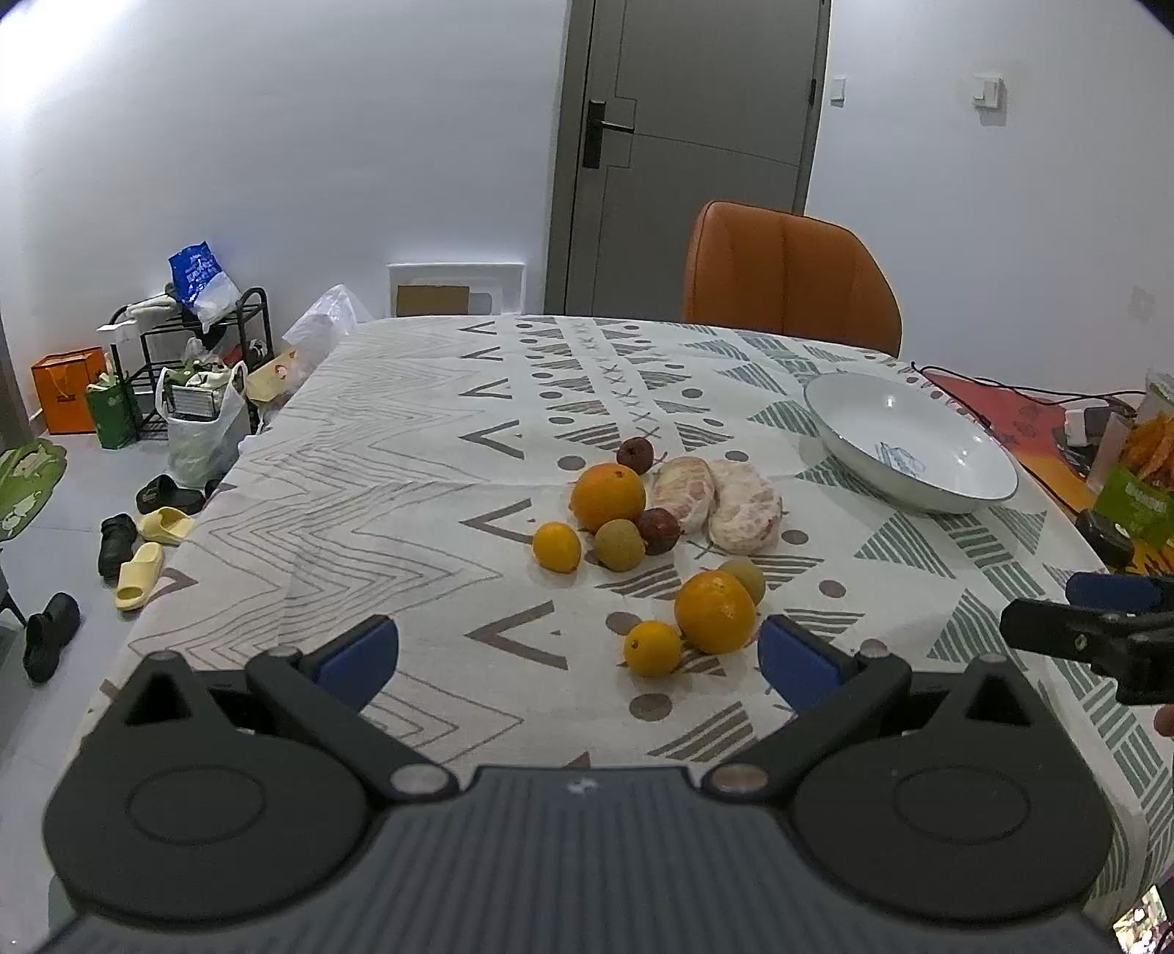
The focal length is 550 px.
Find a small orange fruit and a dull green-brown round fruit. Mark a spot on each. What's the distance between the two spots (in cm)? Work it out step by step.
Small orange fruit: pixel (609, 492), depth ≈ 29.5 cm
Dull green-brown round fruit: pixel (617, 541), depth ≈ 28.0 cm
Difference in the image plane ≈ 2.6 cm
Depth difference = 29.5 - 28.0 = 1.5 cm
Distance = √(difference in the image plane² + depth difference²) = √(2.6² + 1.5²) = 3.0 cm
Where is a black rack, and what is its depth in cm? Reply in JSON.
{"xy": [254, 303], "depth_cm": 159.3}
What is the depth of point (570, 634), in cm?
24.6
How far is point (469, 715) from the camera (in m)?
0.202
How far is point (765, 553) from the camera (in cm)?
30.7
